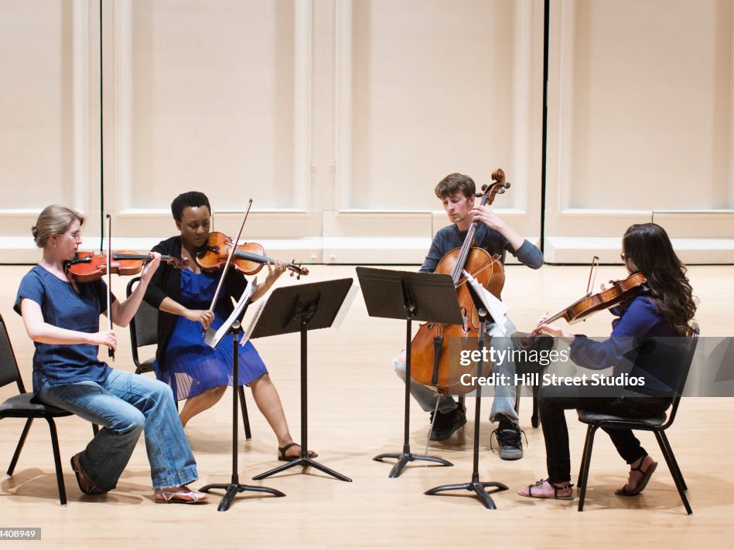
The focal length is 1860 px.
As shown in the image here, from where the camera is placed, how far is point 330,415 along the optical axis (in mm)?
8883

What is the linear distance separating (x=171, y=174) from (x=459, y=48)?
3273 mm

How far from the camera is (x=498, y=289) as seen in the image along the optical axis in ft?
25.3

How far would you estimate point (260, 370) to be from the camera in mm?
7778

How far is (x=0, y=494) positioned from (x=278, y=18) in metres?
13.0

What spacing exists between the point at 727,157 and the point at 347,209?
13.6ft

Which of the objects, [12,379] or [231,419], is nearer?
[12,379]

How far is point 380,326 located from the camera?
13.0m

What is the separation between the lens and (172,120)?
1927cm

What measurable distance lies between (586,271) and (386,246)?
2.18 meters

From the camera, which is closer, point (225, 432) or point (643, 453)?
point (643, 453)

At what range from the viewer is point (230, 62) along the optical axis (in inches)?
756

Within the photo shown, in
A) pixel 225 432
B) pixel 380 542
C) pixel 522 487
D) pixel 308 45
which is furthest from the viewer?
pixel 308 45

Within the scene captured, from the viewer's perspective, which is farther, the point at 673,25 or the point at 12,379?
the point at 673,25

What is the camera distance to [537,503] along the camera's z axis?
6.60 metres

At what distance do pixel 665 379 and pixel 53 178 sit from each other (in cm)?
1360

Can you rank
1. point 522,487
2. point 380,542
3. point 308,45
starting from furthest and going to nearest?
point 308,45 → point 522,487 → point 380,542

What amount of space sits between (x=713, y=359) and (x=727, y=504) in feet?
15.3

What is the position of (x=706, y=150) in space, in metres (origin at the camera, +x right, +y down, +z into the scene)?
(3.62, -1.33, 19.82)

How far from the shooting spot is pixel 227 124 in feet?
63.5

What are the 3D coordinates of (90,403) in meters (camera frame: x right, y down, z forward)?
(-0.96, 0.45, 6.44)

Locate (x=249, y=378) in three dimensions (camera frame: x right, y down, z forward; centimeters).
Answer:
(-49, 43, 770)

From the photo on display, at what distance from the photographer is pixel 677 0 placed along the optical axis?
19.4m
